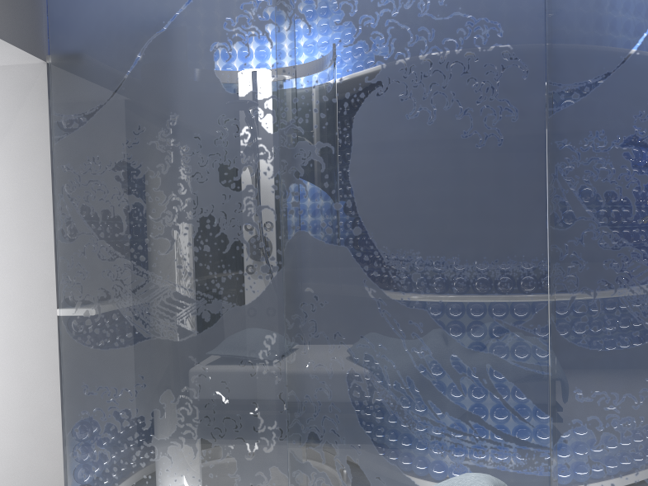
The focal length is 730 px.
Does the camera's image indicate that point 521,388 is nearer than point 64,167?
Yes

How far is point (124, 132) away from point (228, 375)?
115 centimetres

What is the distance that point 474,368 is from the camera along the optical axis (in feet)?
9.82

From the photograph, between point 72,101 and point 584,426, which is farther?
point 72,101

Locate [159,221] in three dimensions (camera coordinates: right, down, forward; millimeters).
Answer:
(-713, -93, 3153)

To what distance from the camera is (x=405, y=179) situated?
301 centimetres

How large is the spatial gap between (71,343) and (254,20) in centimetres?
162

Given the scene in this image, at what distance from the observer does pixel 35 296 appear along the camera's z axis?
325 cm

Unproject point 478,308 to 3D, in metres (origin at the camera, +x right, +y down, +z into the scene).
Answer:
(0.62, 0.26, 2.99)

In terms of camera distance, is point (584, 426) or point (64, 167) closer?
point (584, 426)

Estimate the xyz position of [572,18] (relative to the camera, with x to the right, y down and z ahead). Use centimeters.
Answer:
(96, -87, 291)

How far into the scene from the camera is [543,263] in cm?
296

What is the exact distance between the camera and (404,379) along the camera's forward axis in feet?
9.92

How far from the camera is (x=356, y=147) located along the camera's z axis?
119 inches

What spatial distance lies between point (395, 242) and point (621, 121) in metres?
0.97

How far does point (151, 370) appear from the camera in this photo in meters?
3.17

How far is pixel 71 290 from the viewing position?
3.20 m

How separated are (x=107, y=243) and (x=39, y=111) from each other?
0.67 meters

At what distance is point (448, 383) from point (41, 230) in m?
1.90

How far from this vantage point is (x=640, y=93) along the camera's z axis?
9.47 ft

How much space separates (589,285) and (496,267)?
36cm
